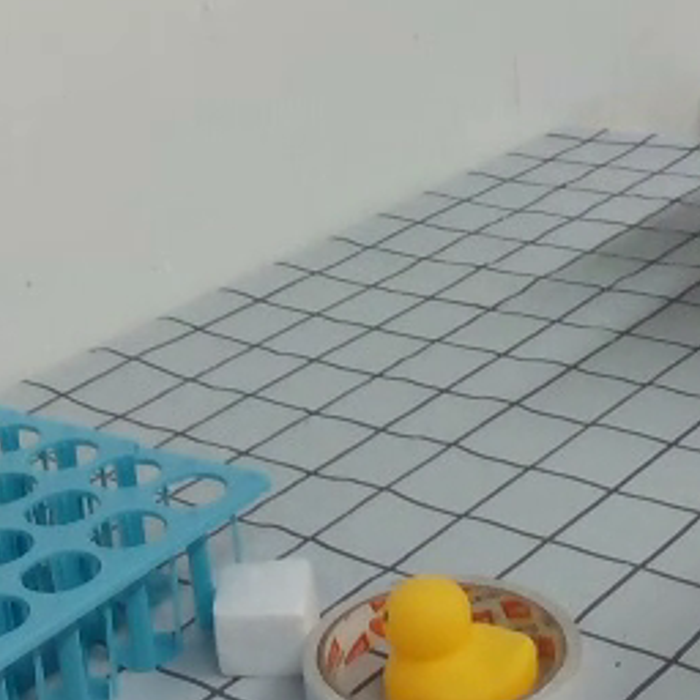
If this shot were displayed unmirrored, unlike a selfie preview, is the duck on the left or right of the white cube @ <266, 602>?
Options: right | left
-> right
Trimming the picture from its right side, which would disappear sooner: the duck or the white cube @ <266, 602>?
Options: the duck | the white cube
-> the duck
